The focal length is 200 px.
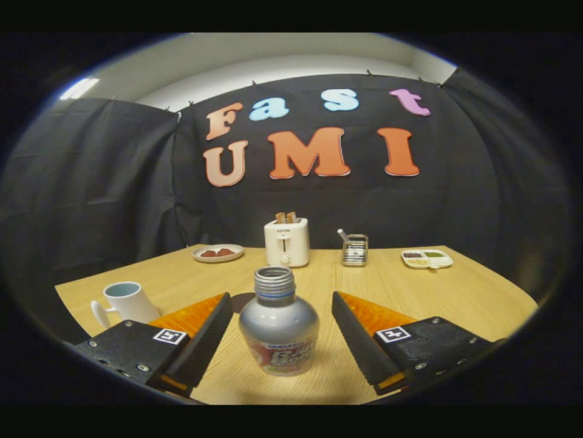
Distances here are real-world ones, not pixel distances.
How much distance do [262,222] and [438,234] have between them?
2.914ft

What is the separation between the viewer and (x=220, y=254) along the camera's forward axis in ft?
2.451

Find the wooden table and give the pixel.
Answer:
(459,292)

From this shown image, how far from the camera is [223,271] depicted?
22.52 inches

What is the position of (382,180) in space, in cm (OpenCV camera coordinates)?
(40.8, -19.5, 80.6)

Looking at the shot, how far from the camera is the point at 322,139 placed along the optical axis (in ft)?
2.771

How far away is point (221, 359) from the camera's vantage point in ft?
0.635

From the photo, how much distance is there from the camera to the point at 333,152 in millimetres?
844

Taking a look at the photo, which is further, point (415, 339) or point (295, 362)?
point (295, 362)

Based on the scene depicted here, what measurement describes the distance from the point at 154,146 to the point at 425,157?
1461mm

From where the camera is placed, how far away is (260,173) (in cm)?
95.4

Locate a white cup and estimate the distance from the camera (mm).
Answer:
[126, 302], 216 mm

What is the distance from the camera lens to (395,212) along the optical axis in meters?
0.812

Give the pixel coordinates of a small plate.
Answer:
(217,252)

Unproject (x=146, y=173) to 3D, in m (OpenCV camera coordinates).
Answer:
(-0.808, -0.308, 0.878)

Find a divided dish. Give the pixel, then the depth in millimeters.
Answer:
[427, 258], 519 millimeters

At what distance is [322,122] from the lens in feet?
2.723

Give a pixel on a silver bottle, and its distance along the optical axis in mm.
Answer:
[278, 328], 137 mm

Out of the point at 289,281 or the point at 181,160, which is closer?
the point at 289,281

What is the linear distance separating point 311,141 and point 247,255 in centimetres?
64.6

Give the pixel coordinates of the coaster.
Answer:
[245, 301]

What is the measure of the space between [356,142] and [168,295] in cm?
95.4

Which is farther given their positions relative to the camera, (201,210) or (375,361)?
(201,210)
